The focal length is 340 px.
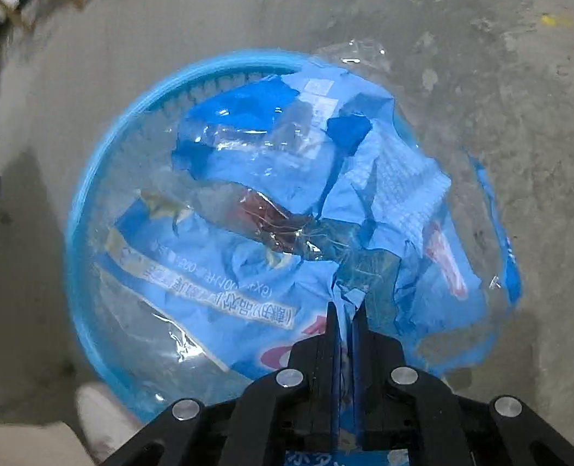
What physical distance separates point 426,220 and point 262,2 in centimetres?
54.0

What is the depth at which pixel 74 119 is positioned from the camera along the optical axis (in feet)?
1.77

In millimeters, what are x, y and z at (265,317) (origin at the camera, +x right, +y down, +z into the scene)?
(-9, 32, 125)

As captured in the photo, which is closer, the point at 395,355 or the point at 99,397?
the point at 395,355

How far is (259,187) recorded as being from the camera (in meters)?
0.14

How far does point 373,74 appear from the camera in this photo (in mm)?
403

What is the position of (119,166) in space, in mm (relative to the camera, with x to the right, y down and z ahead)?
(-116, -44, 206)

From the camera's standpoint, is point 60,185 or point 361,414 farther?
point 60,185

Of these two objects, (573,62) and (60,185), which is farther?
(60,185)

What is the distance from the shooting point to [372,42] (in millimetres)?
415

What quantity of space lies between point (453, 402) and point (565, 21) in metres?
0.67

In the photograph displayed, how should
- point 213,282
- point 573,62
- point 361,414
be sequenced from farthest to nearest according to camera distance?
point 573,62, point 213,282, point 361,414

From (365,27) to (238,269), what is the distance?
452mm

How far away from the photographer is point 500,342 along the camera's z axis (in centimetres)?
30.7

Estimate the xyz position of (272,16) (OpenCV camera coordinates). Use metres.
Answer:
(-0.039, -0.353, 0.468)

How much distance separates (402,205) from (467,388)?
300mm

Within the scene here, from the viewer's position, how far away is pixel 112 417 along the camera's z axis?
360 millimetres

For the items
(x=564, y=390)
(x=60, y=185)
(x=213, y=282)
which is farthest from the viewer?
(x=60, y=185)

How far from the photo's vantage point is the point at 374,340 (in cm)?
9.3

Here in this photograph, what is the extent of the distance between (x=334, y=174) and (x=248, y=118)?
1.80 inches

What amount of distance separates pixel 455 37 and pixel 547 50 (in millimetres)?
164

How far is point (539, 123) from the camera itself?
336 millimetres

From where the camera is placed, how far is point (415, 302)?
0.12 metres
